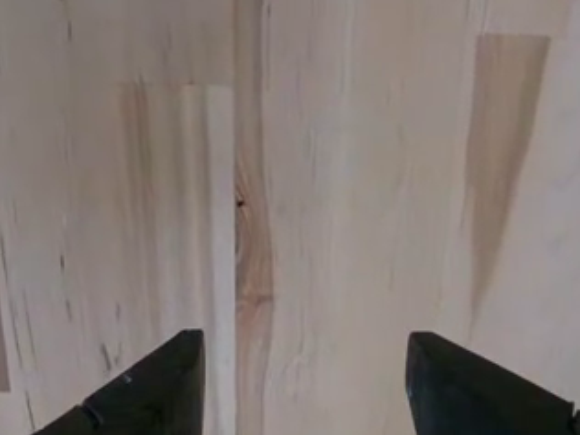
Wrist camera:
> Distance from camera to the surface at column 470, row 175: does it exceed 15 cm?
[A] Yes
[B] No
A
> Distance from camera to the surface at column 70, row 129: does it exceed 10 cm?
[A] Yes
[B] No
A
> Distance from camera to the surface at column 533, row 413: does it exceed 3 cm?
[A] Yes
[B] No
A
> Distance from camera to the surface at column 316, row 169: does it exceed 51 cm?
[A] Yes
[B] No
B
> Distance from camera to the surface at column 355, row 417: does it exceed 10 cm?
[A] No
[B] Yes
B
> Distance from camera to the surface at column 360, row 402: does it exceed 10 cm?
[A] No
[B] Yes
B
